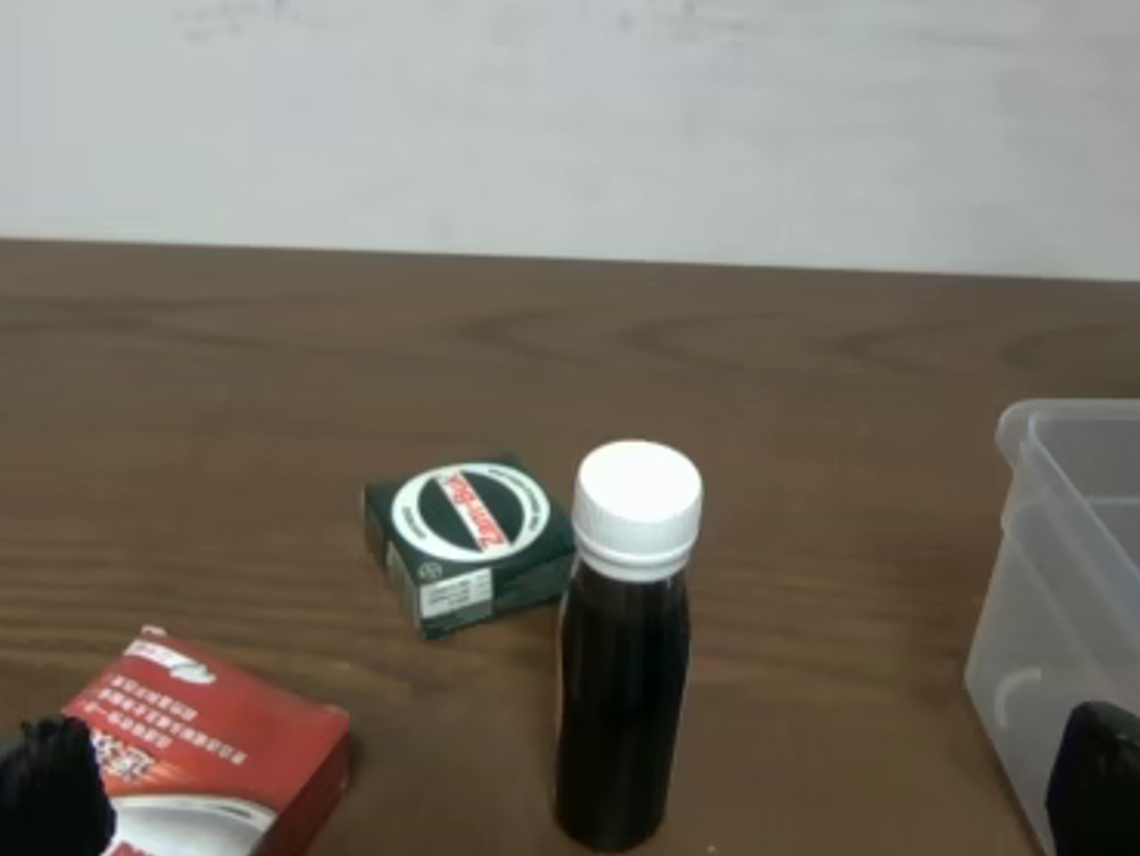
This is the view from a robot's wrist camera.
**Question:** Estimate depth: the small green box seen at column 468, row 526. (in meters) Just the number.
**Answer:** 0.351

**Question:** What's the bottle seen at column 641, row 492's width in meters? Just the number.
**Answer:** 0.031

